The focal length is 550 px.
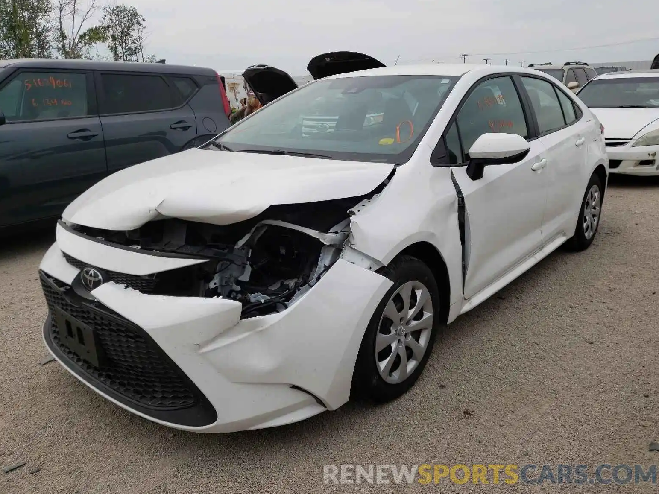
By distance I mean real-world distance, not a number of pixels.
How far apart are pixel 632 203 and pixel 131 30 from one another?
2337 centimetres

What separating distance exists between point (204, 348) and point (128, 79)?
4.40 metres

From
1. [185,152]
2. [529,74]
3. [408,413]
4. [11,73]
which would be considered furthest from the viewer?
[11,73]

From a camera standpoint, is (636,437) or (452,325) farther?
(452,325)

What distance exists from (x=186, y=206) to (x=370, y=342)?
0.94m

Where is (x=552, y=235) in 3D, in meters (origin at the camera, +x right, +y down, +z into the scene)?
(1.60, -0.09, 3.90)

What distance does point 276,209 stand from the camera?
7.39ft

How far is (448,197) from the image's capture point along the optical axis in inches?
106

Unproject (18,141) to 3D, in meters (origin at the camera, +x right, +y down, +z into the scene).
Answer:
(-2.63, -0.90, 4.63)

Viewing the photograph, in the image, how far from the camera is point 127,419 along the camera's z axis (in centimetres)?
251

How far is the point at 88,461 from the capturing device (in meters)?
2.25

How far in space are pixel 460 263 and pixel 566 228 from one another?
5.77ft

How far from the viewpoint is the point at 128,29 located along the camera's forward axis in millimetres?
23994

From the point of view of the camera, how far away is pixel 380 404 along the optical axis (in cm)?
253

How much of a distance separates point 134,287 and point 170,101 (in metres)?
4.15

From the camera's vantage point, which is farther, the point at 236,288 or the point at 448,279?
the point at 448,279

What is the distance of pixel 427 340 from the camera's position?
2.69m

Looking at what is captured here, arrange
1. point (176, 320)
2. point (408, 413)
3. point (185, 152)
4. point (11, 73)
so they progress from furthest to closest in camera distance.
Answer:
1. point (11, 73)
2. point (185, 152)
3. point (408, 413)
4. point (176, 320)

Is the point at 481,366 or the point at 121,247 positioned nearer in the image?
the point at 121,247

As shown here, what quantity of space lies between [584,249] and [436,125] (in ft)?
8.14

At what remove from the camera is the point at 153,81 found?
5.73 metres

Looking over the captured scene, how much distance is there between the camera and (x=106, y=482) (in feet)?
7.03

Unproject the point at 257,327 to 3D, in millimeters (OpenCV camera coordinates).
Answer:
(-266, 298, 2027)
